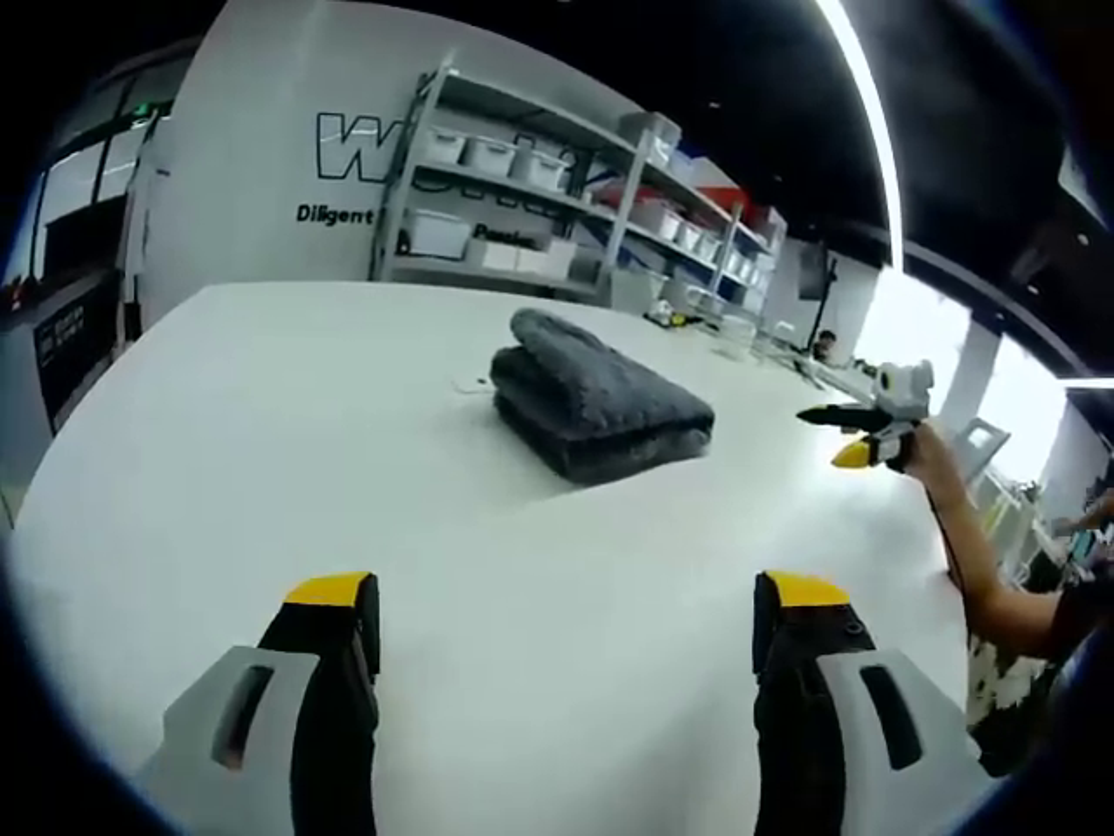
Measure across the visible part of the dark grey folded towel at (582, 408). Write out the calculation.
Actual span ~ 18.4 cm
Edges: (494, 356), (672, 462)
Span in pixels = sqrt((672 - 494)**2 + (462 - 356)**2) = 207 px
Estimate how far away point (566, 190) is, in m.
2.718
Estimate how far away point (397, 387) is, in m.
0.329
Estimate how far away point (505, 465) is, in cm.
26.6
